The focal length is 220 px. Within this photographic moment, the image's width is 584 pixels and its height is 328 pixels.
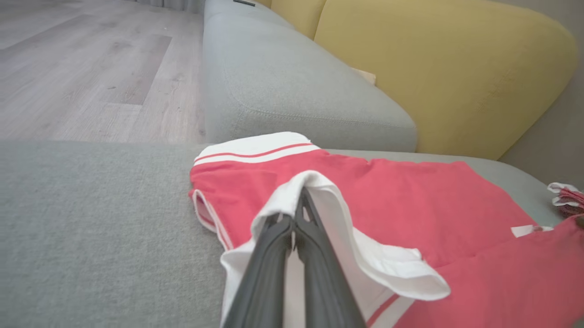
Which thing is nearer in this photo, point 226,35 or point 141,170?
point 141,170

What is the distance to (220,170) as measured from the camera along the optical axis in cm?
20.5

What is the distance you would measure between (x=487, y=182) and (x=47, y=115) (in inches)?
49.02

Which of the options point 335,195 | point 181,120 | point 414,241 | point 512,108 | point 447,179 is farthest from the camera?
point 181,120

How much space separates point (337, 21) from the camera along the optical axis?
112.1cm

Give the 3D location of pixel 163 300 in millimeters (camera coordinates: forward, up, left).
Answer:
(123, -72, 73)

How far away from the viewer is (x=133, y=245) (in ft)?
0.470

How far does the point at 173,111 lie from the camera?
95.8 centimetres

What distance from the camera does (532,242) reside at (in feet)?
0.764

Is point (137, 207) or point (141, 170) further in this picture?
point (141, 170)

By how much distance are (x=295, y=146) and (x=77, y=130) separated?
2.864 ft

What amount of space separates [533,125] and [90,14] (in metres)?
2.924

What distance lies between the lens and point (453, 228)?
0.224 m

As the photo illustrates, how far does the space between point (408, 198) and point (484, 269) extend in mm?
94

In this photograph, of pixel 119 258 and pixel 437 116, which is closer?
pixel 119 258

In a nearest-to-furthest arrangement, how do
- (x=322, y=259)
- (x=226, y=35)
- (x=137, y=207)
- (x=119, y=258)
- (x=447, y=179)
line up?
(x=322, y=259) < (x=119, y=258) < (x=137, y=207) < (x=447, y=179) < (x=226, y=35)

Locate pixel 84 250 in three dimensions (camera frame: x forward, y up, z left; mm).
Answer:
(134, -48, 130)

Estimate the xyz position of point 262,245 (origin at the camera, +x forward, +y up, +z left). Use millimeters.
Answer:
(70, -23, 9)

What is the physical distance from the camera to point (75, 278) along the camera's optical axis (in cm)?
12.0

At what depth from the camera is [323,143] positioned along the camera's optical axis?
0.503 metres

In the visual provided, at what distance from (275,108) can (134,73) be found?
111.0 cm

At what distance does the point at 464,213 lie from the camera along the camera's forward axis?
0.827 ft

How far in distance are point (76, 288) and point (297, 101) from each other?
45.0 centimetres
